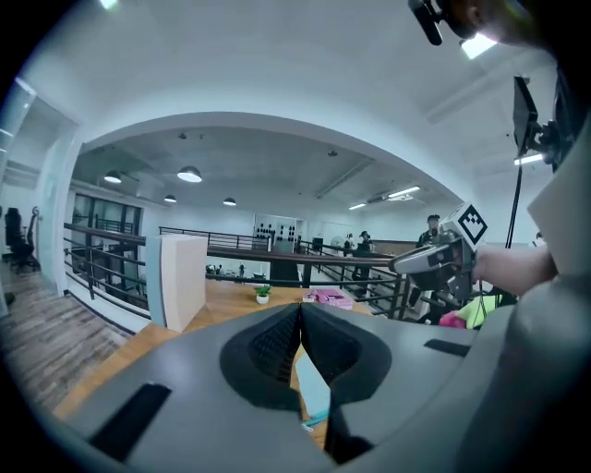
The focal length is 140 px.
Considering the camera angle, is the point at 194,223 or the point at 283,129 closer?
the point at 283,129

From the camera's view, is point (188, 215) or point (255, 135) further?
point (188, 215)

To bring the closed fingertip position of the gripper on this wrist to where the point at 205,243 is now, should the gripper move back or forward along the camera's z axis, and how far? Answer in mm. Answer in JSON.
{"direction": "forward", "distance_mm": 443}

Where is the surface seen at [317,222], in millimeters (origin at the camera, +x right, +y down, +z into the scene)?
(918, -558, 6186)

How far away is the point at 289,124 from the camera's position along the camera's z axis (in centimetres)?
106.6

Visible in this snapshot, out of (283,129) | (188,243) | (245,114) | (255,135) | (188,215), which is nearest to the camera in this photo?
(188,243)

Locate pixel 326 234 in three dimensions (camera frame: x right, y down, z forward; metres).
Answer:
(1.328, -0.017, 6.143)

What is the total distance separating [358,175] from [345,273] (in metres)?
3.034

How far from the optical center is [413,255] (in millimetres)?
190

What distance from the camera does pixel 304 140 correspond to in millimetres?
2873

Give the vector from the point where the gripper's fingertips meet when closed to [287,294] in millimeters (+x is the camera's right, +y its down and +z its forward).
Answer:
(-66, 326, 733)

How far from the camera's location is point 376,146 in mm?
1189

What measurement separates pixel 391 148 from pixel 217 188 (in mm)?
5950

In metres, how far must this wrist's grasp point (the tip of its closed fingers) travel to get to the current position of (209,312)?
0.621

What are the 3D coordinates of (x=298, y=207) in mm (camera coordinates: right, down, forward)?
(88, -1201, 6062)

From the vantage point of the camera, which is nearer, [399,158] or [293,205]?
[399,158]

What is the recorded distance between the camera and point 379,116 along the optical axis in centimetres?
122.9

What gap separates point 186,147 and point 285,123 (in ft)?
11.773

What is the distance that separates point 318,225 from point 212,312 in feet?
19.292

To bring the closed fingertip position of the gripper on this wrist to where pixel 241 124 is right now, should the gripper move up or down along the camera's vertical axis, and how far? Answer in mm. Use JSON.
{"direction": "up", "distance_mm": 1095}

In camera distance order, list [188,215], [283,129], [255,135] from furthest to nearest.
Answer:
[188,215], [255,135], [283,129]

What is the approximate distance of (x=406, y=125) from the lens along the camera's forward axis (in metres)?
1.346

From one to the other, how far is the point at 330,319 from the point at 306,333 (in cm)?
3.1

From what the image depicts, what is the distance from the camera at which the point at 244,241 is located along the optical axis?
598.3 centimetres

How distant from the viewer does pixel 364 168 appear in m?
3.423

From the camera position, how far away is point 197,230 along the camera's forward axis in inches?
213.58

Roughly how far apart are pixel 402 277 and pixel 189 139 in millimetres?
5002
